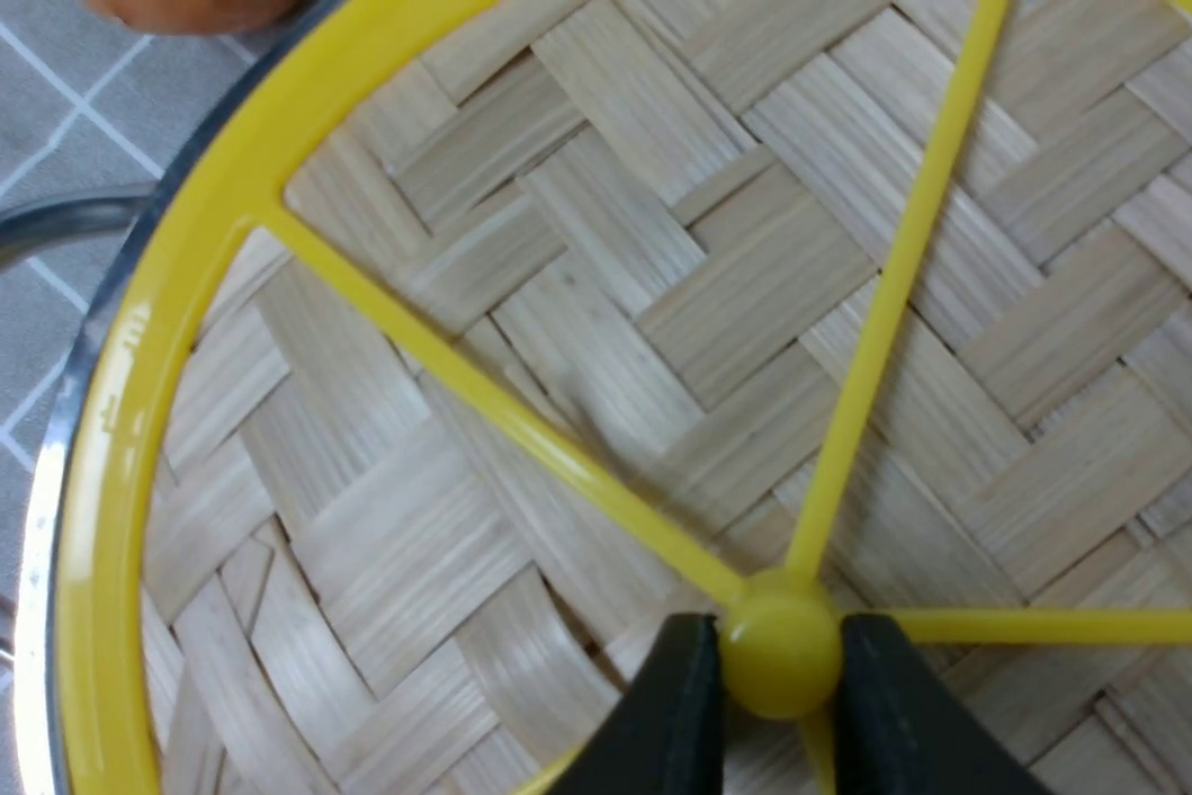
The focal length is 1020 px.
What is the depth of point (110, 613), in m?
0.148
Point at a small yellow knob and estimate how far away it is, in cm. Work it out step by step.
Position in the image: (782, 617)
Opposite edges: (719, 644), (841, 644)
Size in the image = 841 - 719 = 122 px
Physical size ≈ 1.3 cm
Depth = focal length * physical size / size in the image = 1020 * 1.3 / 122 = 10.9 cm
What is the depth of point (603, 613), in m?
0.134
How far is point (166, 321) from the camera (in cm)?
15.8
